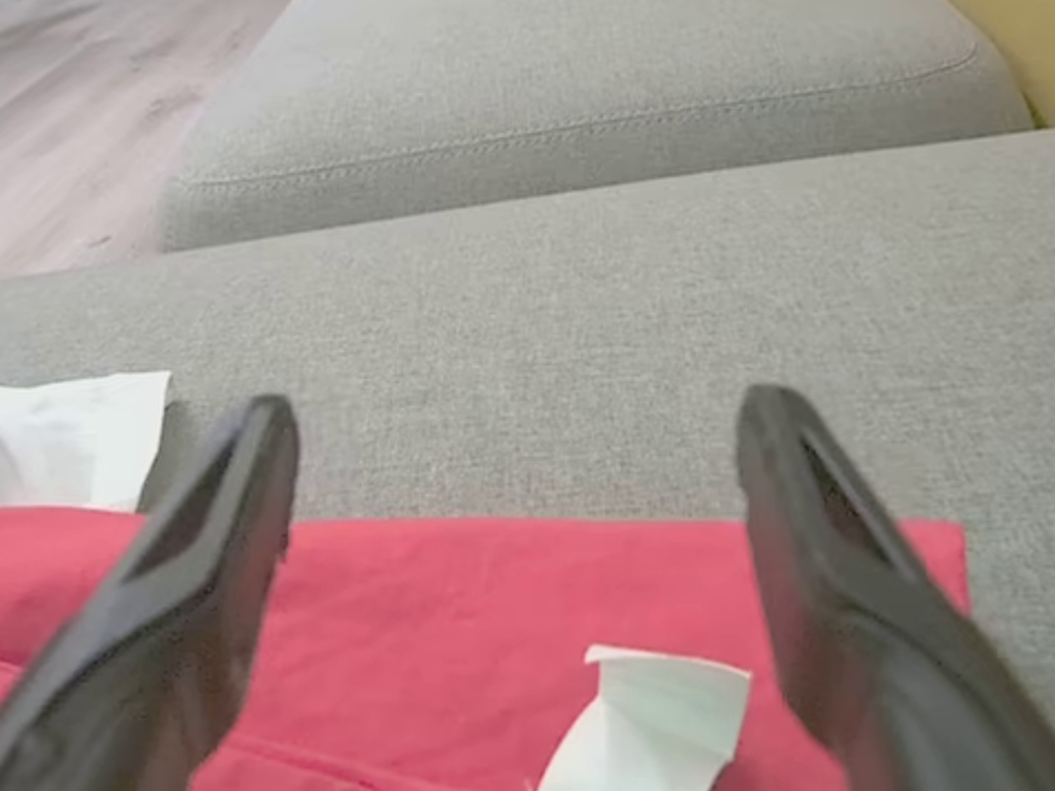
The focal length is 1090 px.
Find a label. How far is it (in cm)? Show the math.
Pixel: (646, 761)
Opposite edges: (569, 731), (712, 784)
Size in pixels = √((712 - 569)² + (784 - 731)²) = 153 px
True size ≈ 2.4 cm
Depth = focal length · true size / size in pixels = 1090 · 2.4 / 153 = 17.1 cm
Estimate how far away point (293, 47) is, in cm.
82.2
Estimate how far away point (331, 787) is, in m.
0.183
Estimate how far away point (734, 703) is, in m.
0.170
